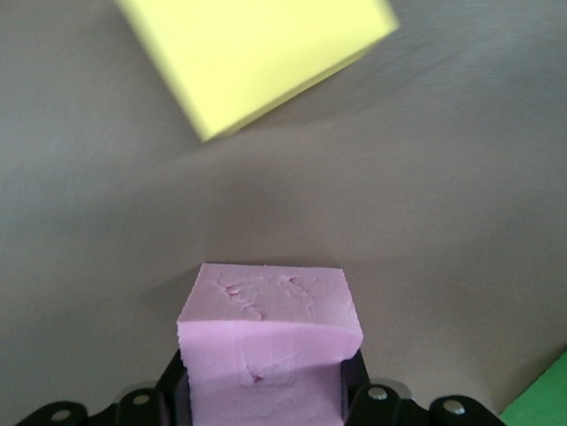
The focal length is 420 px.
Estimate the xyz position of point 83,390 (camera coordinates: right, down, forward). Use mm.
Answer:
(-96, 85, 202)

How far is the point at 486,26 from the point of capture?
0.166 metres

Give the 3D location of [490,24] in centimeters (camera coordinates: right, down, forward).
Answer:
(8.6, -7.8, 16.6)

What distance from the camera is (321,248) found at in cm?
18.7

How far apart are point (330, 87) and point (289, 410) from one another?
4.86 inches

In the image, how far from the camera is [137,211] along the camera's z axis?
0.601 feet

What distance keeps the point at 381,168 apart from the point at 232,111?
0.279 feet

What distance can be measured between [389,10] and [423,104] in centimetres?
4.1

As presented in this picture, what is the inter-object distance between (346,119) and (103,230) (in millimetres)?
117

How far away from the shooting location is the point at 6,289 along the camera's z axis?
0.191m

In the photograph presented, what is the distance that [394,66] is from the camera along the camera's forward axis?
0.170 m

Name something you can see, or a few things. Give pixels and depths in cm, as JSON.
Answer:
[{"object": "pink block", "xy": [269, 366], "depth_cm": 13.0}]

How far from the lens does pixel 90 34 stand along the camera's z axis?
168mm

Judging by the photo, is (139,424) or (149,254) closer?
(139,424)

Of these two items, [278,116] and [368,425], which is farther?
[278,116]

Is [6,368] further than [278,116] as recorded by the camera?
Yes

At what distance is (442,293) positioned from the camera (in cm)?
19.2

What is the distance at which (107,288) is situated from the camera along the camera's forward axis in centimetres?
19.1
